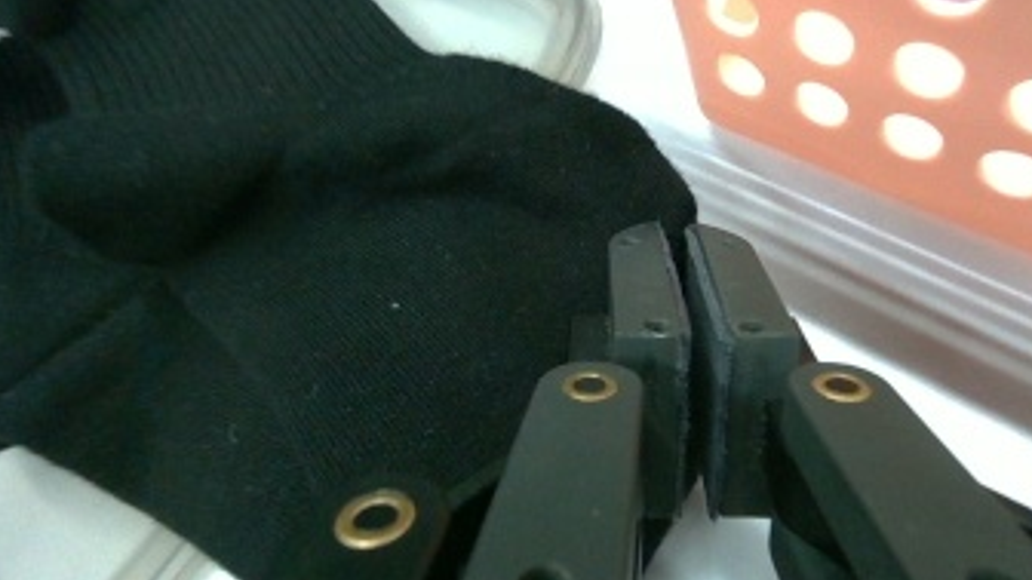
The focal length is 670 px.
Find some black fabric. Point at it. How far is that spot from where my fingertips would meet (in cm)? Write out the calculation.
Where the fingertips would meet: at (668, 287), depth ≈ 11.2 cm
Black fabric: at (308, 207), depth ≈ 12.7 cm
Ahead = object depth - fingertip depth = 12.7 - 11.2 = 1.5 cm
Right of the fingertips ≈ -6.7 cm
Down from the fingertips ≈ -1.4 cm
Straight-line distance = √(ahead² + right² + down²) = √(1.5² + (-6.7)² + (-1.4)²) = 7.0 cm
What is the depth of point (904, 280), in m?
0.114
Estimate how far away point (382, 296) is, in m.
0.106
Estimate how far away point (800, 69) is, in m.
0.104
